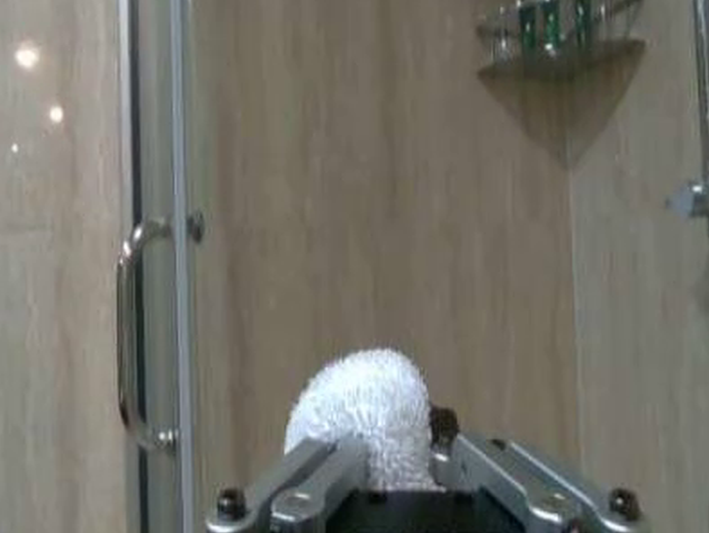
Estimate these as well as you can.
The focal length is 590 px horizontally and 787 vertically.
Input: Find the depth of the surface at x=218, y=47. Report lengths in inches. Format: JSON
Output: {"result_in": 39.6}
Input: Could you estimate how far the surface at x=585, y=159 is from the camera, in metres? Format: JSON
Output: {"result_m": 1.189}
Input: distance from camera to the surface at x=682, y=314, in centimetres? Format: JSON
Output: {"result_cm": 98.2}
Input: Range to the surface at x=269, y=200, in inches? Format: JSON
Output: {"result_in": 40.6}
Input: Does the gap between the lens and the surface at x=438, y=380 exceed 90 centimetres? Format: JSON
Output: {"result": true}
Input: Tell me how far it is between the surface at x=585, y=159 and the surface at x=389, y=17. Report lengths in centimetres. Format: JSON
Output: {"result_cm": 45.9}
